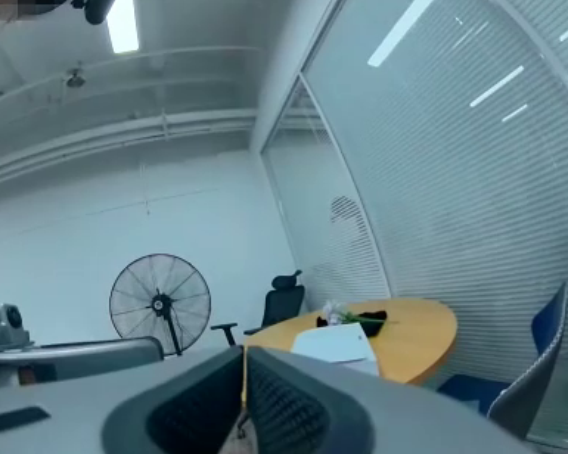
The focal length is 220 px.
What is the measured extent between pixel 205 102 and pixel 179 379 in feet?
10.05

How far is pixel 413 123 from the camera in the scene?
3.025ft

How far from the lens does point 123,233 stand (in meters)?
1.90

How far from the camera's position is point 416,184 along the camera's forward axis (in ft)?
3.25

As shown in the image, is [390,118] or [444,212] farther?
[390,118]

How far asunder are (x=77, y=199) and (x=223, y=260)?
1.79 meters

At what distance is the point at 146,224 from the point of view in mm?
2019

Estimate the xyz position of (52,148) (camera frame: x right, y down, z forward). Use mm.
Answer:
(-2134, -784, 1362)

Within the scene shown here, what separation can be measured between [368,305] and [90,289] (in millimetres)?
2382

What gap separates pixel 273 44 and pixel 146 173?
6.115 feet

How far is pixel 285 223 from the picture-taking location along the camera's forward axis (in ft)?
7.71

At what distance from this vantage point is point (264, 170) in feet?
8.14

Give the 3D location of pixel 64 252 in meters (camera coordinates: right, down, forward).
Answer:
(-2.220, 0.251, 1.604)

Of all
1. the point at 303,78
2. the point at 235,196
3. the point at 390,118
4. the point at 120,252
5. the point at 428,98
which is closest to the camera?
the point at 428,98

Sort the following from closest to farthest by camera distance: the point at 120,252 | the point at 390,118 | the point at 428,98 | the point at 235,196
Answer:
the point at 428,98
the point at 390,118
the point at 120,252
the point at 235,196

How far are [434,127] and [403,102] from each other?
200mm

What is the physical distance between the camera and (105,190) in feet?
6.41

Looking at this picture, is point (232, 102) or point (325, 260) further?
point (232, 102)

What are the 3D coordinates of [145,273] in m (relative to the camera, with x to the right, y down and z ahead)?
(-1.041, 0.352, 1.454)

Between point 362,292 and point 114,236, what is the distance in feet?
7.57

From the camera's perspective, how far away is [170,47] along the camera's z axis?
1816 mm

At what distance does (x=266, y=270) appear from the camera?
2272 millimetres

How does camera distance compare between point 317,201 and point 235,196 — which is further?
point 235,196
